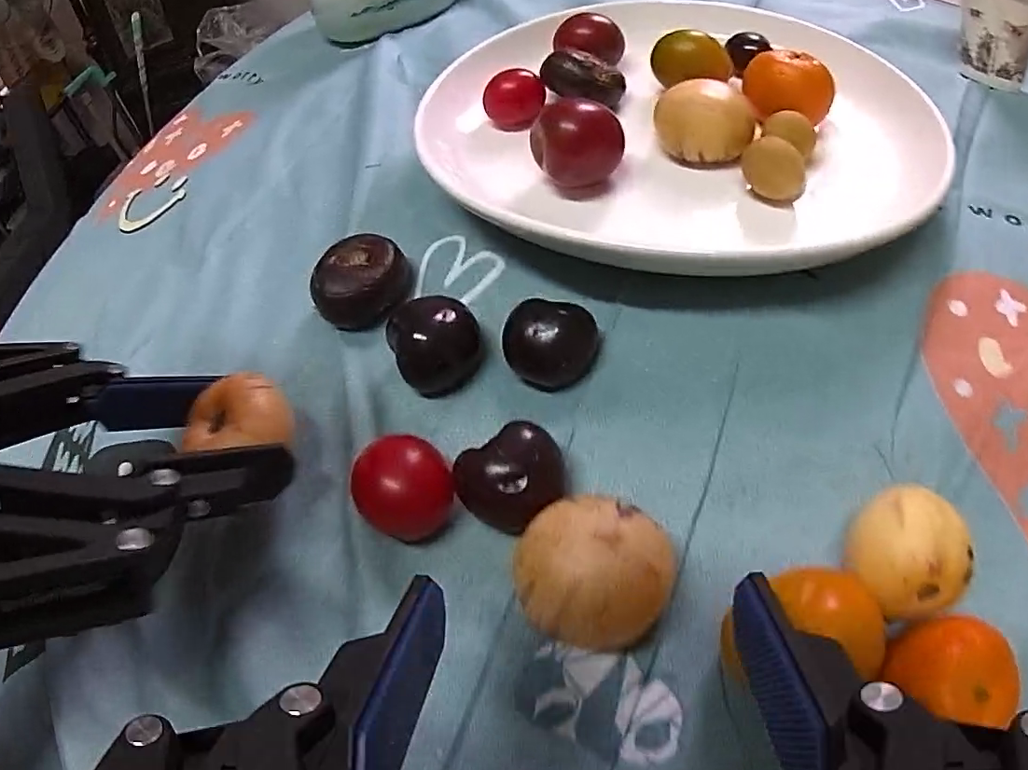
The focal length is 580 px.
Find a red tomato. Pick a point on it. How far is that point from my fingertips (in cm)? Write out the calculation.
Where the fingertips would meet: at (597, 598), depth ~ 12.9 cm
Red tomato: at (400, 476), depth ~ 15.8 cm
Forward = object depth - fingertip depth = 15.8 - 12.9 = 2.9 cm
Right of the fingertips ~ -5.6 cm
Down from the fingertips ~ -2.6 cm
Distance = sqrt(forward**2 + right**2 + down**2) = sqrt(2.9**2 + (-5.6)**2 + (-2.6)**2) = 6.8 cm
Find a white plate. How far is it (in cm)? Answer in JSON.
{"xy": [882, 161], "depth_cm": 22.4}
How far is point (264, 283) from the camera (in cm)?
23.4
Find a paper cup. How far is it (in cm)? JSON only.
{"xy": [1007, 43], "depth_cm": 24.4}
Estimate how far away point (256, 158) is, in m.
0.290
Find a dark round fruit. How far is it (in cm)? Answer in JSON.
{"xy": [364, 275], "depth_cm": 20.5}
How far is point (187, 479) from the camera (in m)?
0.125
